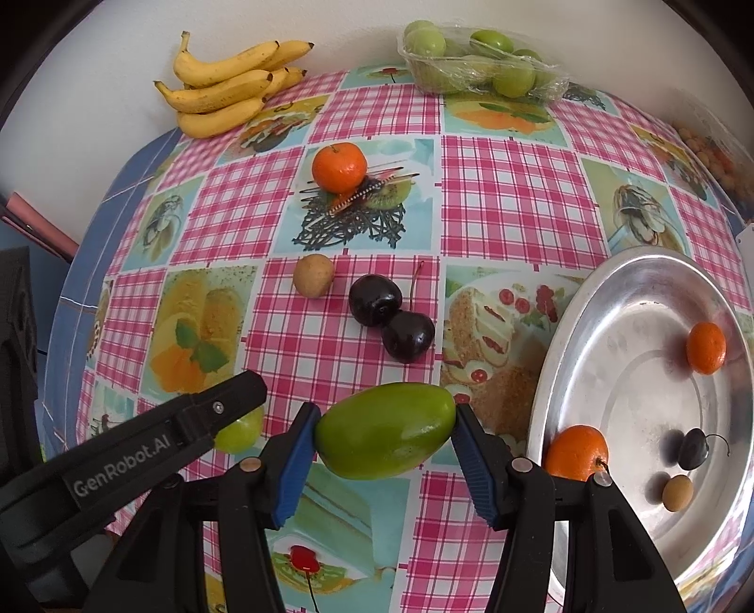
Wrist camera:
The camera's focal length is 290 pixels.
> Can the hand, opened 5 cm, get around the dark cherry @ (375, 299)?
yes
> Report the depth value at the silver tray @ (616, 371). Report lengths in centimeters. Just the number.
13.3
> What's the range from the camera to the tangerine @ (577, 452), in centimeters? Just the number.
10.5
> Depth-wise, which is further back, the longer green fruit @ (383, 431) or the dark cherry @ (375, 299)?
dark cherry
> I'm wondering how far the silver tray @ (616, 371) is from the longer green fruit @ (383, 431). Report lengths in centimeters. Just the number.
14.7
